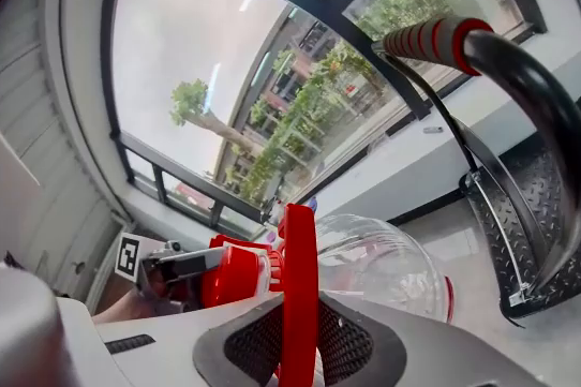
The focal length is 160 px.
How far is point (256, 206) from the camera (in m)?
1.76
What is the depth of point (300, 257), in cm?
9.8
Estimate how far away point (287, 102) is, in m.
0.87
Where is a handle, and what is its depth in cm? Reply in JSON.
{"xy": [296, 295], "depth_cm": 9.2}
